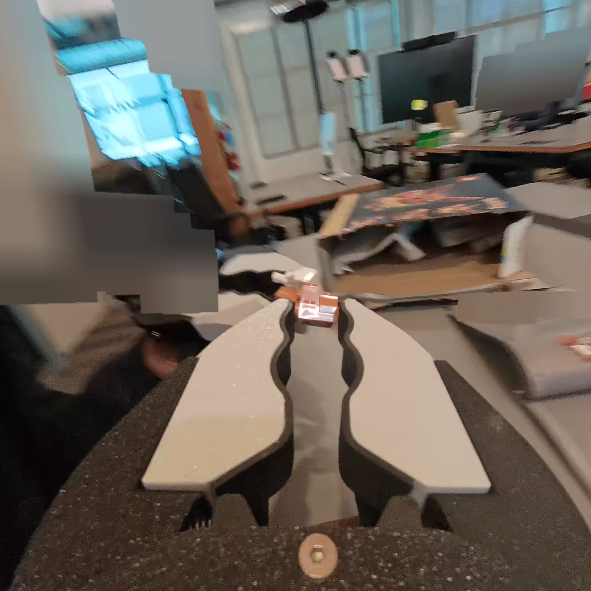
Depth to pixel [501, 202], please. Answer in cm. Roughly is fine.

43 cm.

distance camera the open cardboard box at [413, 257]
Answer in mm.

481 mm.

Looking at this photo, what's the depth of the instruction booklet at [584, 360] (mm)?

206 mm.

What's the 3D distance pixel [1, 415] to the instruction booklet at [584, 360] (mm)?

406 mm.

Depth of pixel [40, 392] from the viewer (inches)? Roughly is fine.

11 in.

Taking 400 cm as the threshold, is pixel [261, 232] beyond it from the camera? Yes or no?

No.

